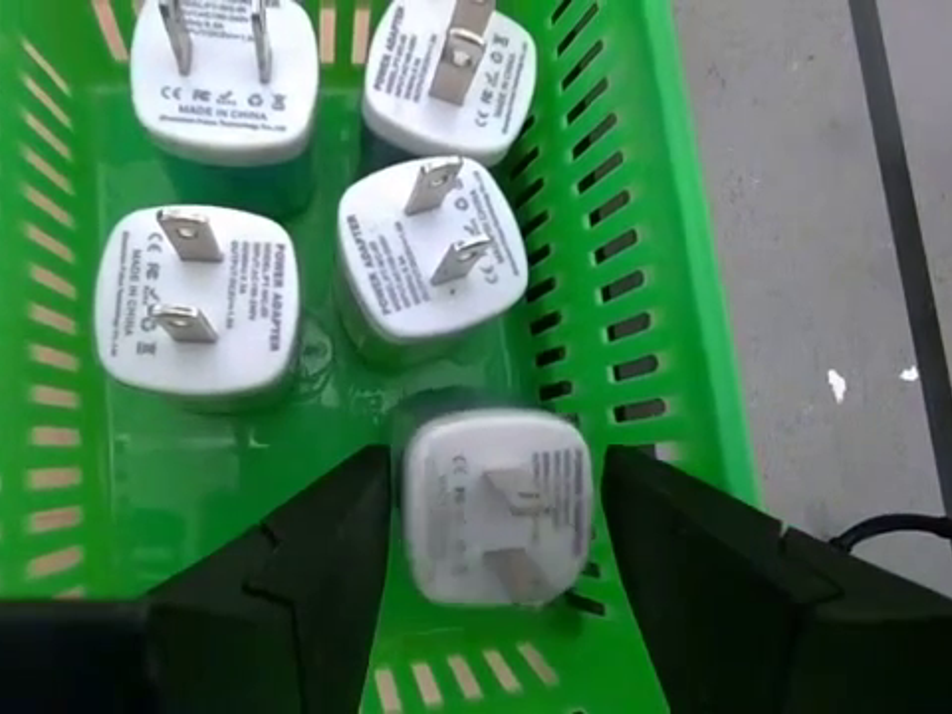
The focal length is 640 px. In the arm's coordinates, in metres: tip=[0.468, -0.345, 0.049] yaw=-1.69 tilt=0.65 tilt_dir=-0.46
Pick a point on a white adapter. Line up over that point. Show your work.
White adapter: pixel (496, 502)
Going straight down, the gripper lands at: (497, 468)
Error right in the image: about -0.005 m
Error up in the image: about -0.006 m
Image right, in the arm's axes = (cos(yaw), sin(yaw)) = (cos(-1.69), sin(-1.69)) = (-0.119, -0.993)
Image up, in the arm's axes = (-sin(yaw), cos(yaw)) = (0.993, -0.119)
Move = error right * image right + error up * image up = -0.005 * (-0.119, -0.993) + (-0.006) * (0.993, -0.119) = (-0.005, 0.006) m
Target = tip + move = (0.468, -0.345) + (-0.005, 0.006) = (0.463, -0.339) m
Length of the move = sqrt((-0.005)^2 + 0.006^2) = 0.008 m
Lined up to begin with (within 0.02 m)? 0.008 < 0.02, so yes
